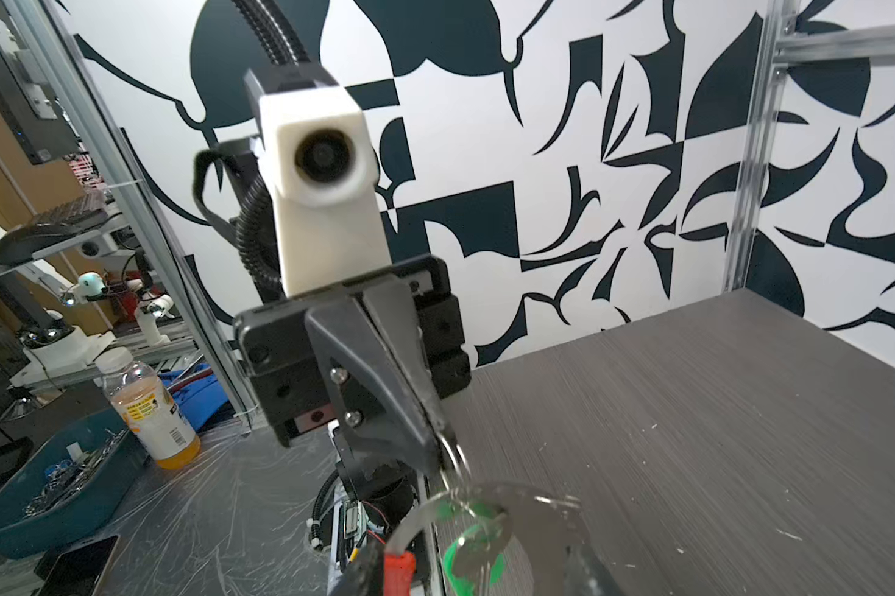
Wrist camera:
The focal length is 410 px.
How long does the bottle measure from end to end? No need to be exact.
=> Approximately 20 cm
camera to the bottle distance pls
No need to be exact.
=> Approximately 61 cm
